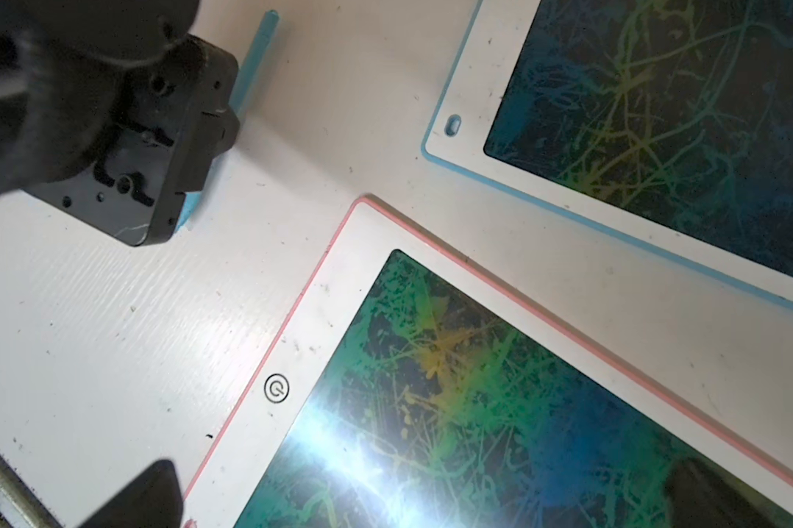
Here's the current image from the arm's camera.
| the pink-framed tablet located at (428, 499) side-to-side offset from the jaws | Right: 0.7 centimeters. |
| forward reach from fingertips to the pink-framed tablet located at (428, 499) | 7.9 centimeters. |
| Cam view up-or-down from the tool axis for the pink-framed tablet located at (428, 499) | Down. |
